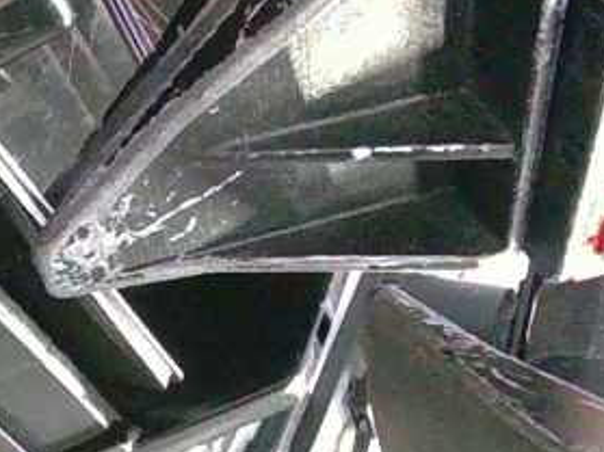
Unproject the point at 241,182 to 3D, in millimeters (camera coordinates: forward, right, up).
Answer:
(140, -10, 7)

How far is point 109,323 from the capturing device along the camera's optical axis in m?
0.160

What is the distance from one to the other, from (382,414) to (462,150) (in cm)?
4.4

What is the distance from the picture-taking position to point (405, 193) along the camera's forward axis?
5.99 inches

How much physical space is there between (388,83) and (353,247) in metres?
0.030

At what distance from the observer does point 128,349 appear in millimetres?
166

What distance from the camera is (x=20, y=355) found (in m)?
0.157

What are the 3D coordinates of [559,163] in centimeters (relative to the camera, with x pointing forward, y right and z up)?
(12.9, 3.7, 0.9)

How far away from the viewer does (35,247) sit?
13.9 cm

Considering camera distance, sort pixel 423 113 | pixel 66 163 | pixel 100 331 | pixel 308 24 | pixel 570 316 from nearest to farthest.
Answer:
pixel 308 24 < pixel 423 113 < pixel 100 331 < pixel 66 163 < pixel 570 316

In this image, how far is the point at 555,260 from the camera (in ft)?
0.452

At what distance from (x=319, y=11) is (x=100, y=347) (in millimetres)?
85

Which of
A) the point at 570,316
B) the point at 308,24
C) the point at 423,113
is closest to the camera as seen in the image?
the point at 308,24

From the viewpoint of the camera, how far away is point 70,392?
16.7 cm

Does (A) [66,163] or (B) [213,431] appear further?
(A) [66,163]

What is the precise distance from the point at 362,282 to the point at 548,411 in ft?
1.071

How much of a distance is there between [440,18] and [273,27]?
0.093ft

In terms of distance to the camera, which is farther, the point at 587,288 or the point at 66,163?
the point at 587,288

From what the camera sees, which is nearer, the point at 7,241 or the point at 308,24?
the point at 308,24

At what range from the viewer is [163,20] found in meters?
0.226

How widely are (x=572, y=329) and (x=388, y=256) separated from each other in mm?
254

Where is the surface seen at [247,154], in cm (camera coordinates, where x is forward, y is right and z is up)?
(13.5, -0.9, 1.1)

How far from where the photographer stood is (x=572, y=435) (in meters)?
0.086
